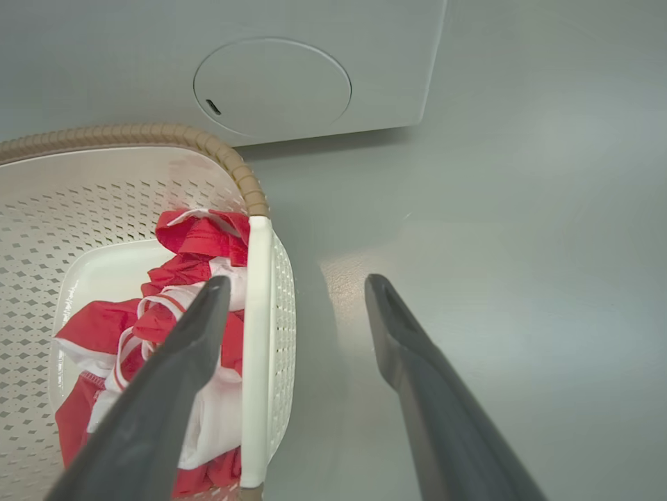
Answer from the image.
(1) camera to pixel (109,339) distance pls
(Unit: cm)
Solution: 20.3 centimeters.
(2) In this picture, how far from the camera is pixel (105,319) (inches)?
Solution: 8.1 inches.
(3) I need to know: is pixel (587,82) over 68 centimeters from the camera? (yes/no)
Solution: No.
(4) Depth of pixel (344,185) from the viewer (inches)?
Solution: 11.1 inches.
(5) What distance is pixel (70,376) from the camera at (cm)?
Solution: 25.4 centimeters.
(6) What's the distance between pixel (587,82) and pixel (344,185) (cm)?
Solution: 20.5 centimeters.
